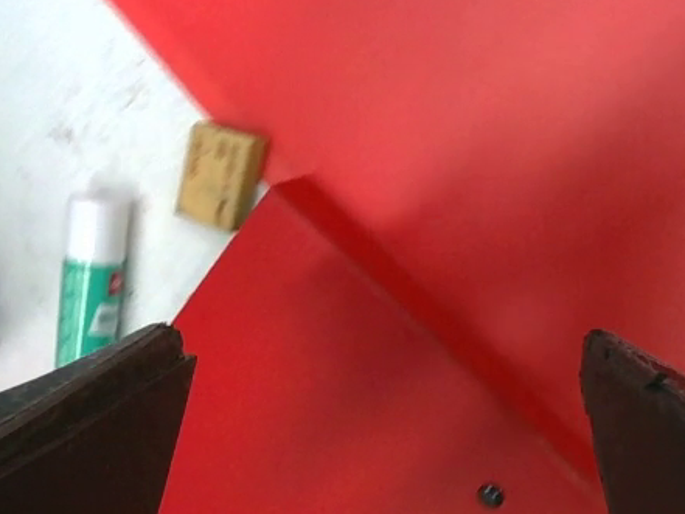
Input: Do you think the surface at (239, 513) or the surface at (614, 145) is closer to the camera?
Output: the surface at (614, 145)
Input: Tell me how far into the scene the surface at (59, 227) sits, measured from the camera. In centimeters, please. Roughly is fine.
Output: 26 cm
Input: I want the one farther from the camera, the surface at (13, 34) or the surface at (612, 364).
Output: the surface at (13, 34)
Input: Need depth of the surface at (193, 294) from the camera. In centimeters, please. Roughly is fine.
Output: 22 cm
